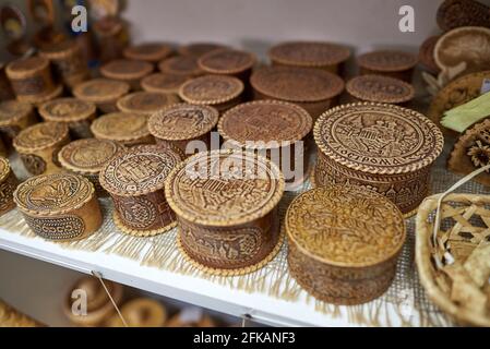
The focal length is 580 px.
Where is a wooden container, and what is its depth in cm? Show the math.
Position in the image: (378, 151)
Edges: (313, 133), (431, 165)
Size in the image = sqrt((431 - 313)**2 + (165 - 133)**2) = 122 px
Real size ~ 10.3 cm
Depth = focal length * real size / size in the image = 580 * 10.3 / 122 = 49.0 cm
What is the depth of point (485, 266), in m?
0.441
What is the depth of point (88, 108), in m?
0.620
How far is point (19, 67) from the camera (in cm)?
64.3
